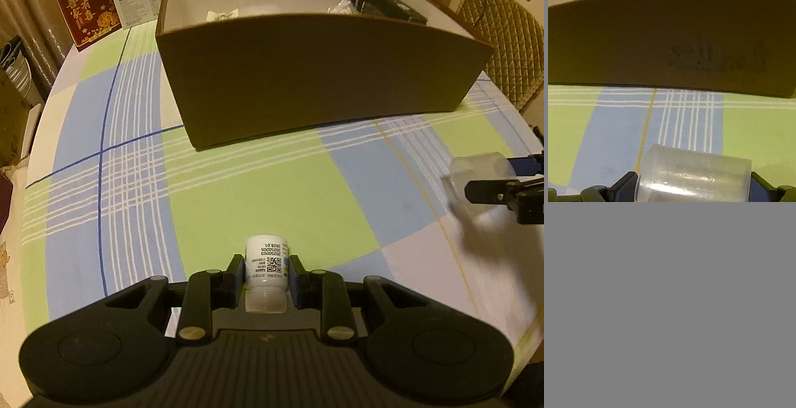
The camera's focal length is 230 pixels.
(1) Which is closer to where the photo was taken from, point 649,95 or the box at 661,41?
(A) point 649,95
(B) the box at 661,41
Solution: (B) the box at 661,41
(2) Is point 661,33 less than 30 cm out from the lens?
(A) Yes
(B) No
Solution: (A) Yes
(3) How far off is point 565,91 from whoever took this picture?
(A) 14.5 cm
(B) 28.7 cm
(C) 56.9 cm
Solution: (B) 28.7 cm
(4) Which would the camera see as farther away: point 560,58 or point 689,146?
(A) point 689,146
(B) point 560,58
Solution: (B) point 560,58
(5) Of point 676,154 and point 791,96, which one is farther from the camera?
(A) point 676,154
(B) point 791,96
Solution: (B) point 791,96
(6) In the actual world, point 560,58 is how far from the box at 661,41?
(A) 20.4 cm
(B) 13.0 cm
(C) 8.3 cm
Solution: (B) 13.0 cm
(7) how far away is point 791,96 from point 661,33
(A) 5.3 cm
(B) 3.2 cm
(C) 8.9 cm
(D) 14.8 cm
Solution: (D) 14.8 cm
